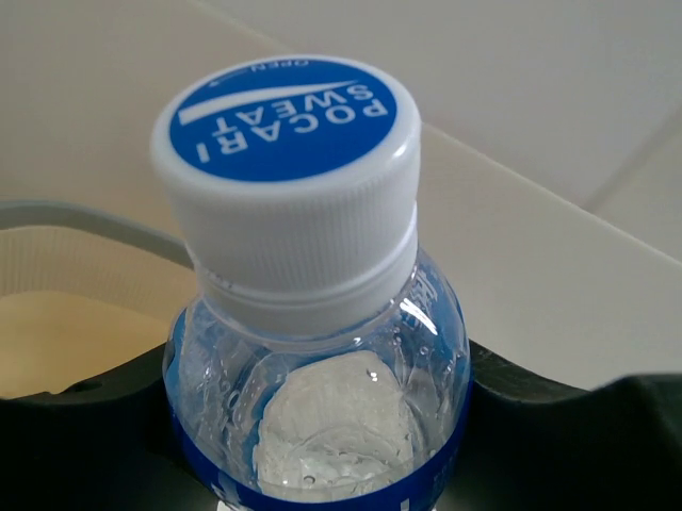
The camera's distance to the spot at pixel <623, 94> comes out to 362 mm.
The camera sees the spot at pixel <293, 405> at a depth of 82 mm.
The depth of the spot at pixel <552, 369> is 530 mm.
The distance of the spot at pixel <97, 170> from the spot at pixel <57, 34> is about 114 mm.
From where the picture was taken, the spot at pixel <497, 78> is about 359 mm away.
